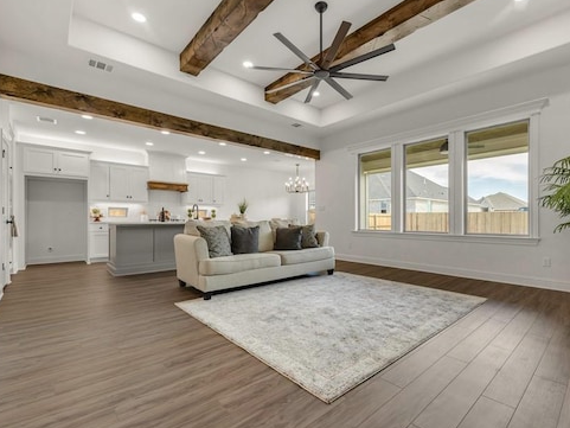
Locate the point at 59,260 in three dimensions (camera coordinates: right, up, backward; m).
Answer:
(-5.05, -1.06, -7.03)

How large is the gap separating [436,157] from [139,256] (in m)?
5.55

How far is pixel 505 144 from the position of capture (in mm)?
4235

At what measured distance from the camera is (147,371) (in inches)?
74.9

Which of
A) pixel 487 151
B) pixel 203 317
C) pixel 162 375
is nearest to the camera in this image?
pixel 162 375

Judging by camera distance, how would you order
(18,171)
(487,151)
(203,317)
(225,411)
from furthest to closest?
1. (18,171)
2. (487,151)
3. (203,317)
4. (225,411)

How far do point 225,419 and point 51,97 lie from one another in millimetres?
4542

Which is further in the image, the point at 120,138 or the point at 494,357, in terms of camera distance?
the point at 120,138

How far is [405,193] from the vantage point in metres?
5.54

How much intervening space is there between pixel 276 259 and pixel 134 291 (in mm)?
1919

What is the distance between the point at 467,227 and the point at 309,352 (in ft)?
12.6

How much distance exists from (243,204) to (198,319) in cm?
689

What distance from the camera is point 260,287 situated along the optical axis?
3948 mm

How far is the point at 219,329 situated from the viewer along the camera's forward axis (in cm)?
255

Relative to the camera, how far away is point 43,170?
6339 millimetres

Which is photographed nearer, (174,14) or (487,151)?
(174,14)

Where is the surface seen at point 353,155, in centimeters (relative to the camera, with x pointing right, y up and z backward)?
(153, 126, -636)

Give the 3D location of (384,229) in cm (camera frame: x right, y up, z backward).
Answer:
(205, -32, -584)

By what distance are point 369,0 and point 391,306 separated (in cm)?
325

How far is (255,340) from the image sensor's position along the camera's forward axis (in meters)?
2.28

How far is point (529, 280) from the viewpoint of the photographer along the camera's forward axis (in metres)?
3.78

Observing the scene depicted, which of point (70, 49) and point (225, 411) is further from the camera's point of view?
point (70, 49)

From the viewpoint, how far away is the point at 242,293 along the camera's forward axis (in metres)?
3.67
